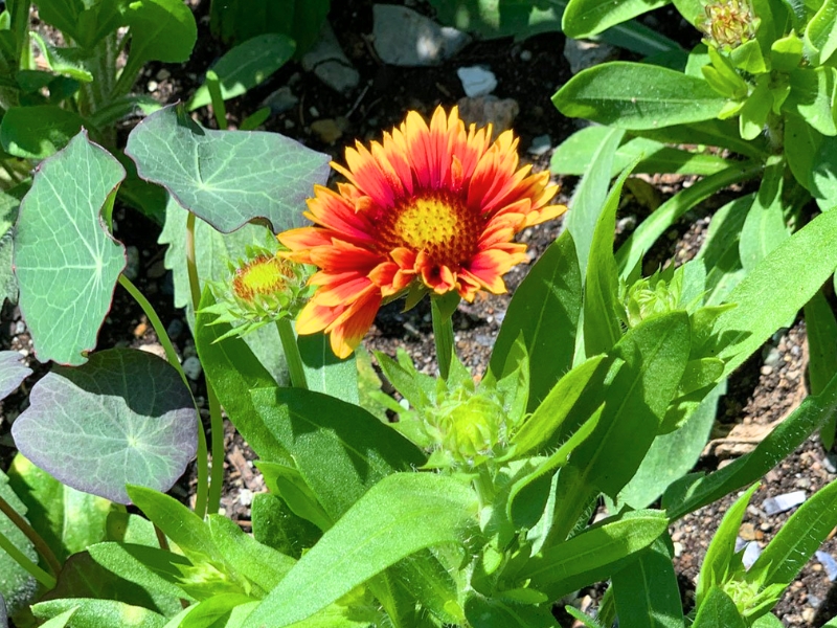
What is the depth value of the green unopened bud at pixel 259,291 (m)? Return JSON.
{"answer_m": 0.345}
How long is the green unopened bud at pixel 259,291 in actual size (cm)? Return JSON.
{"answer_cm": 2.6}
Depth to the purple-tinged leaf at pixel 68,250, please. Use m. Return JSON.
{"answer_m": 0.403}
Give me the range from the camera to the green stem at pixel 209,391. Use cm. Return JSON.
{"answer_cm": 41.7}
